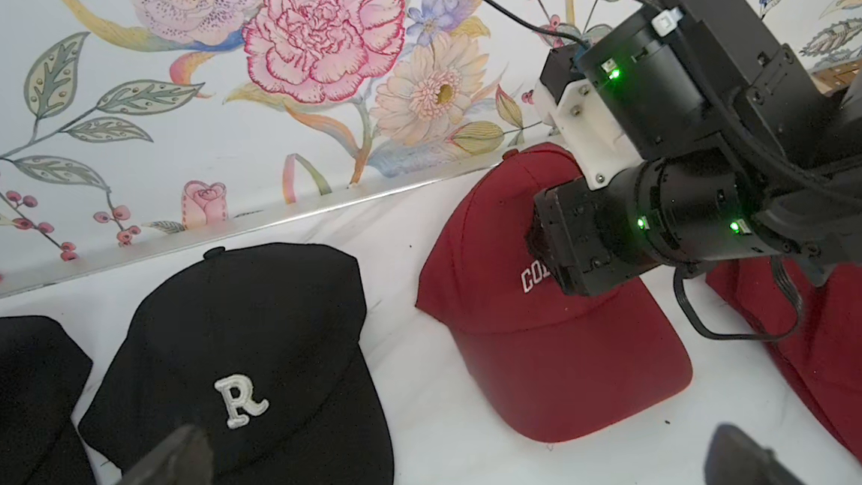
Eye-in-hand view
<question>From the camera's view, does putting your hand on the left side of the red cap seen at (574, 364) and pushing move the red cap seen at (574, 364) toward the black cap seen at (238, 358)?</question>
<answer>no</answer>
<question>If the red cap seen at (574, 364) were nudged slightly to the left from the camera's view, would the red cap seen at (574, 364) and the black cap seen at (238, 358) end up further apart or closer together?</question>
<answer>closer together</answer>
